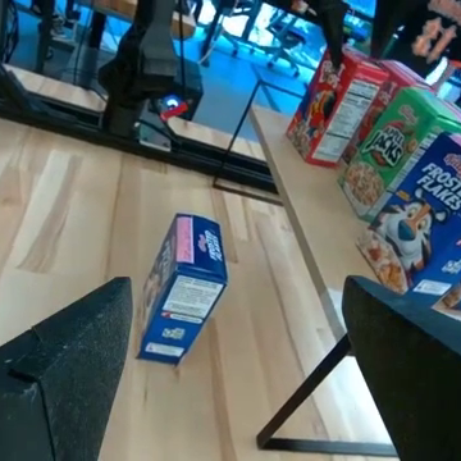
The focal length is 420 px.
Input: Where is the blue box at (183, 288) left-right relative to the gripper fingers, and how far in cm? A rough figure will do. Answer in JSON. Positive means right.
Output: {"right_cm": -3}
Input: How far forward is the blue box at (183, 288), measured from the fingertips along where the gripper points in cm? A rough figure will do. Answer in JSON.
Output: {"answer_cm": 19}
